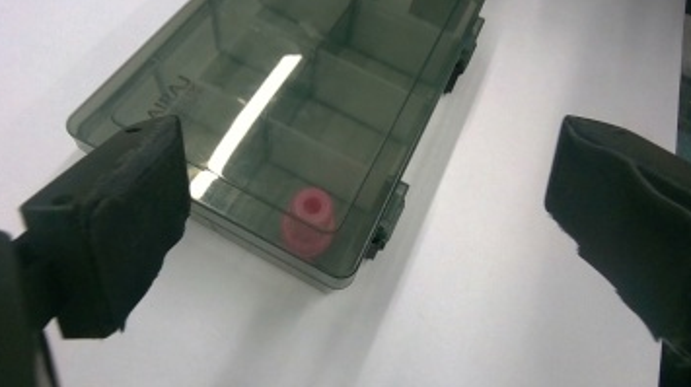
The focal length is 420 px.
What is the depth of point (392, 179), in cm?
18.0
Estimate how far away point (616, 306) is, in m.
0.211
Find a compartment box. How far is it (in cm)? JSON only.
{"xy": [300, 65], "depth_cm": 21.7}
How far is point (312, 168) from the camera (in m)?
0.180
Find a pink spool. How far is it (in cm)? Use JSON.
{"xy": [308, 222], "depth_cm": 16.6}
